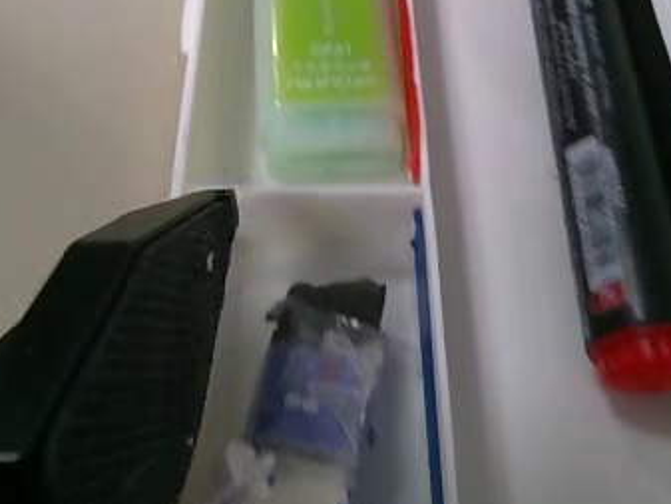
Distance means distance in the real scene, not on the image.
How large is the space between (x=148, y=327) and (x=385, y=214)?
56 mm

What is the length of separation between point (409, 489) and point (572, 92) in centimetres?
7.0

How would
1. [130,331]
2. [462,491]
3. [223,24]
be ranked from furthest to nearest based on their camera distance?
[223,24], [462,491], [130,331]

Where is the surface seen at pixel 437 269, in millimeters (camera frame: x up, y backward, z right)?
(-3, -121, 16)

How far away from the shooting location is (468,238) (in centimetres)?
13.5

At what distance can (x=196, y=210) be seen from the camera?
0.096 meters

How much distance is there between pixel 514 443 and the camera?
0.120 meters

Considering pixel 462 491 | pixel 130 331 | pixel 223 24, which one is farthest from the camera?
pixel 223 24

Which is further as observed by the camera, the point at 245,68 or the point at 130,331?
the point at 245,68

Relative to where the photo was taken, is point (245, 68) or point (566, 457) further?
point (245, 68)

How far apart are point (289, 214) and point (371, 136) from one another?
1.9 cm

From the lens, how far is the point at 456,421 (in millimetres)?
121

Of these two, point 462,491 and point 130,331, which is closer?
point 130,331

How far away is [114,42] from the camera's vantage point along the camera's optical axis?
16.3 centimetres

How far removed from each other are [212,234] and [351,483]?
0.134ft

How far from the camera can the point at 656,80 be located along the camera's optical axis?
0.415 ft

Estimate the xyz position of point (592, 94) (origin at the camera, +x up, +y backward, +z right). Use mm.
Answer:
(26, -127, 43)

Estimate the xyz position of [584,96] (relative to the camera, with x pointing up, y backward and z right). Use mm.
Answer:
(26, -127, 42)

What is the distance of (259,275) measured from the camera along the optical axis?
0.133 m

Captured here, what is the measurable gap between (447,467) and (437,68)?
0.076m

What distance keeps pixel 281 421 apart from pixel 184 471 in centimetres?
2.6

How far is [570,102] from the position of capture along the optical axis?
12.9 centimetres

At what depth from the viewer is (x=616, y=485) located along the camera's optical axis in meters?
0.117
